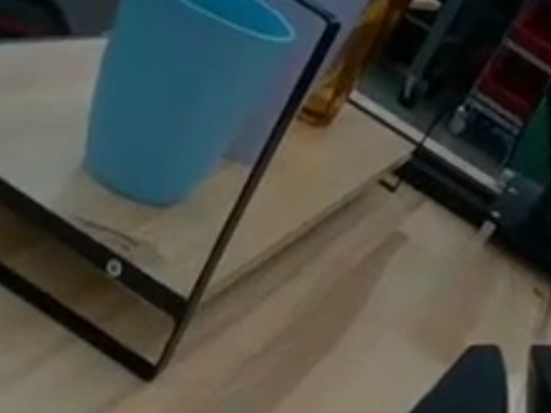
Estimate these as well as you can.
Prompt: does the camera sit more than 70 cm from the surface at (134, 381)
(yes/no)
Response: No

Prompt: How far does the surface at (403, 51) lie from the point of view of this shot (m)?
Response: About 4.430 m

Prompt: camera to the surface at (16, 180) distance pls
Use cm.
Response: About 38.6 cm

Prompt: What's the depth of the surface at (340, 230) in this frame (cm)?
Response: About 60.5 cm

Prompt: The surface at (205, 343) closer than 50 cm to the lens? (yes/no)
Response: Yes

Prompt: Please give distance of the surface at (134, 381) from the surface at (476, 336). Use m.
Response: About 0.268 m

